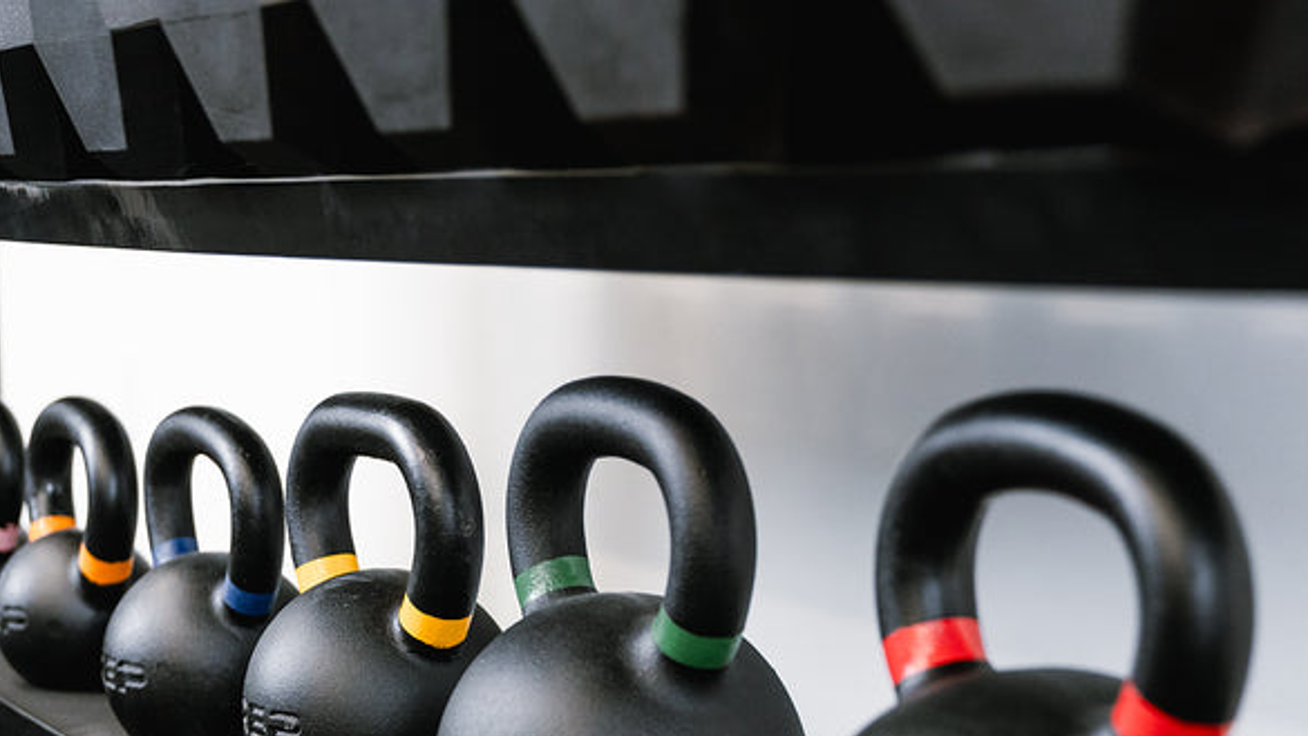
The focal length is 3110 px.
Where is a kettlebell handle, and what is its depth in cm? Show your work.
Position in the image: (1145, 520)
Endpoints: (904, 461), (1248, 658)
Size in the image = √((1248 − 904)² + (658 − 461)²) = 396 px
Actual size ≈ 13.6 cm
Distance from the camera = focal length × actual size / size in the image = 3110 × 13.6 / 396 = 106.8 cm
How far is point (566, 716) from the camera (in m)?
1.339
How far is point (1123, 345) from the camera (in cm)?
153.3
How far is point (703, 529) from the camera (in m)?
1.318
